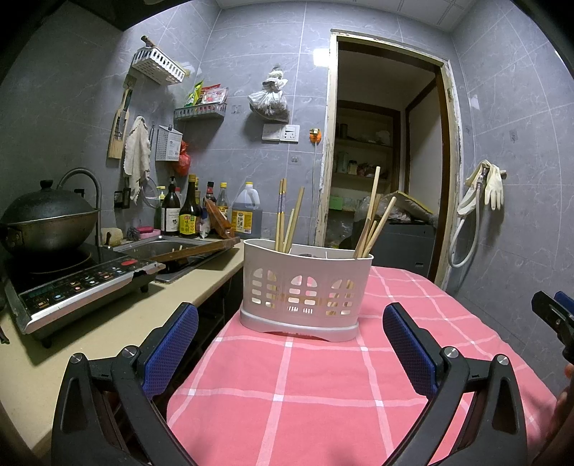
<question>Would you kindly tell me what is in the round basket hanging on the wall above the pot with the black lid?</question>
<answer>The basket mounted high on the wall on that side is actually rectangular rather than round, and a handle sticks up out of it.</answer>
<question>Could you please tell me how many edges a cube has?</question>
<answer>Twelve edges.</answer>
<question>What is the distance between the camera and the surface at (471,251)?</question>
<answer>About 833 millimetres from the camera.</answer>
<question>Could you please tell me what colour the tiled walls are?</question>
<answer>The tiled walls are grey.</answer>
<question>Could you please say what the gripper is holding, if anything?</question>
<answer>Nothing; its fingers are empty.</answer>
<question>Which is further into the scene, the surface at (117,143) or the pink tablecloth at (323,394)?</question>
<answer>The surface at (117,143).</answer>
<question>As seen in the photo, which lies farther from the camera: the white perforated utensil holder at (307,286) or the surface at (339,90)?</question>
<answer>The surface at (339,90) is further away.</answer>
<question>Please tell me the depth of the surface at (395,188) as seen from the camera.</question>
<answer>The depth is 2059 millimetres.</answer>
